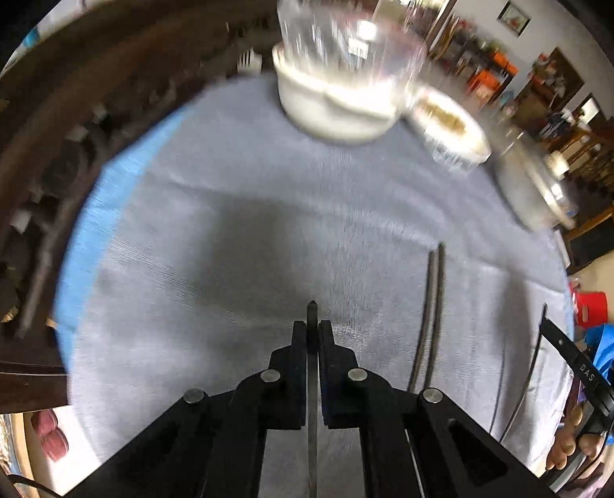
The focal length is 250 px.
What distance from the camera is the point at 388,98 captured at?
0.696 feet

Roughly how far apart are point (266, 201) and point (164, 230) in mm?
98

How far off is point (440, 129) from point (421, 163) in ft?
0.310

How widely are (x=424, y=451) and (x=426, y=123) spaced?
1.302 ft

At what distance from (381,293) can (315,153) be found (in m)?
0.166

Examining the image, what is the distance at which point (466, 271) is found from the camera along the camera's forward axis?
0.243 meters

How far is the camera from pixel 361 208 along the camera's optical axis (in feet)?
0.795

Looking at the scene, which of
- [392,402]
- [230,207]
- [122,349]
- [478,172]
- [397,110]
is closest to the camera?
[392,402]

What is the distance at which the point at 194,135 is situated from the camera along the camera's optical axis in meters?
0.241

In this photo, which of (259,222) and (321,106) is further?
(321,106)

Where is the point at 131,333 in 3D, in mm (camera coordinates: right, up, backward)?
(-144, -66, -152)

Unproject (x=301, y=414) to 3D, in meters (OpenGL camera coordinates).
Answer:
(-0.002, -0.050, -0.062)

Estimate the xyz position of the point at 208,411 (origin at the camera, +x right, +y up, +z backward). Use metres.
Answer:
(-0.031, -0.050, -0.059)

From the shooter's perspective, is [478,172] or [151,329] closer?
[151,329]

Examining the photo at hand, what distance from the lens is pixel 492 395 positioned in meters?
0.188

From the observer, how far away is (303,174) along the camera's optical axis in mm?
245

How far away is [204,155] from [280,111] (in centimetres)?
12.0

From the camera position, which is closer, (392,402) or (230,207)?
(392,402)

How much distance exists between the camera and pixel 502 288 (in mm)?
249

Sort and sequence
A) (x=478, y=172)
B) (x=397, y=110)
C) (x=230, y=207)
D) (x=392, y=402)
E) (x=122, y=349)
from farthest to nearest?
1. (x=478, y=172)
2. (x=397, y=110)
3. (x=230, y=207)
4. (x=122, y=349)
5. (x=392, y=402)

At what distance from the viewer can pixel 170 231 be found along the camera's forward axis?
193mm

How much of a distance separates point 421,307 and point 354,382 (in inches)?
6.81

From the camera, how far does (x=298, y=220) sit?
0.729 ft
